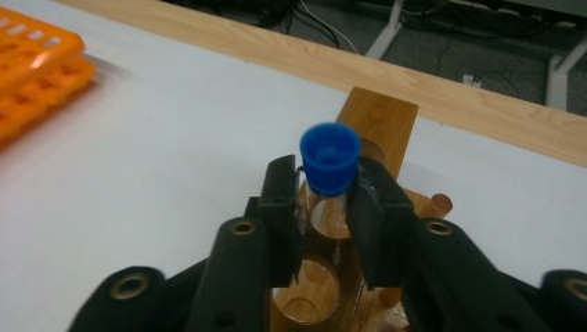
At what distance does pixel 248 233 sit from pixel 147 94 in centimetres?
26.2

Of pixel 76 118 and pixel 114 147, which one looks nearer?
pixel 114 147

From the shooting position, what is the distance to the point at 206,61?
0.315 m

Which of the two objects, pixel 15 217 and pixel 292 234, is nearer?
pixel 292 234

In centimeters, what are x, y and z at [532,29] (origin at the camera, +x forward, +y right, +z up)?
(154.3, 123.6, 70.3)

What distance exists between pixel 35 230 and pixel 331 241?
21.3 cm

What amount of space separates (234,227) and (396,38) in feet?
5.461

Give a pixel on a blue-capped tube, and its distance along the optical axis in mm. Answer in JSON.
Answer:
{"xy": [330, 166], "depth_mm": 79}

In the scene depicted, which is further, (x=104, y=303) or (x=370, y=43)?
(x=370, y=43)

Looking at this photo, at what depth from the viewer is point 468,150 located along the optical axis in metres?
0.244

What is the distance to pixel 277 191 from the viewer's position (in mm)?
81

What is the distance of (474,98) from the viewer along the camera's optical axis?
313mm

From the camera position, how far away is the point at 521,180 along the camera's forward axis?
0.226 meters

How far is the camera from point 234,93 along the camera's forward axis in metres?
0.284

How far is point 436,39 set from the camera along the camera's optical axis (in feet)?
4.933

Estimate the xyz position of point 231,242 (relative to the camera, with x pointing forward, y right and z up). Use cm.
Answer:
(6.6, -1.3, -1.7)

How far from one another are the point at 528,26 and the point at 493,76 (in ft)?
1.681

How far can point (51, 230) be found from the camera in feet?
0.654
